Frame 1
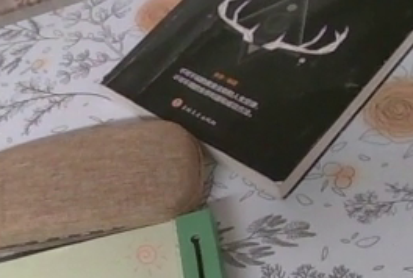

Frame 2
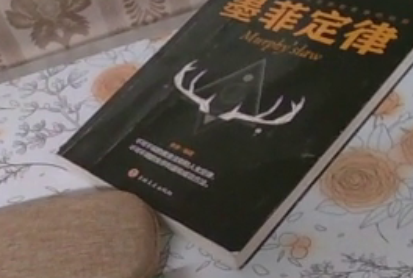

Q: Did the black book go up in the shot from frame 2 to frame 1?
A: yes
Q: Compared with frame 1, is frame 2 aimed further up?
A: yes
